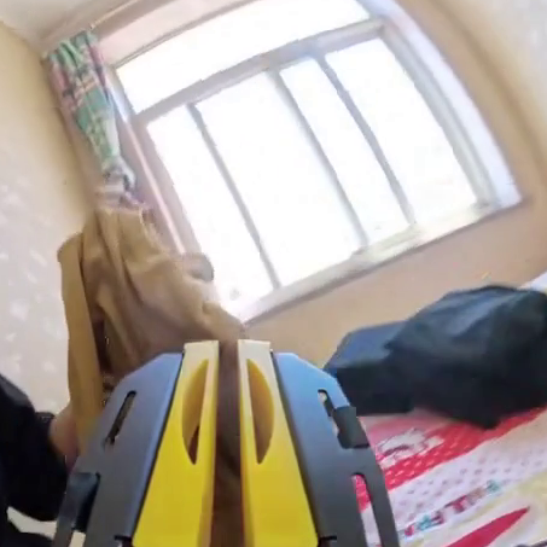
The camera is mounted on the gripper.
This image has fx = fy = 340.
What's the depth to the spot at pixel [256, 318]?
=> 5.4 ft
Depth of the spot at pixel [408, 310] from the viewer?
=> 5.2 ft
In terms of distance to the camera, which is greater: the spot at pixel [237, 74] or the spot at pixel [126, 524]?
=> the spot at pixel [237, 74]
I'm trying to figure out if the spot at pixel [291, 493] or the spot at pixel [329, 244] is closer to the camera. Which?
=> the spot at pixel [291, 493]
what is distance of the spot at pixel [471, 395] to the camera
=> 1.8 ft
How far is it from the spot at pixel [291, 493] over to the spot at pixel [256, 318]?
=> 5.2 ft
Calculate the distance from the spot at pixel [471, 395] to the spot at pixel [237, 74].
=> 7.1 ft
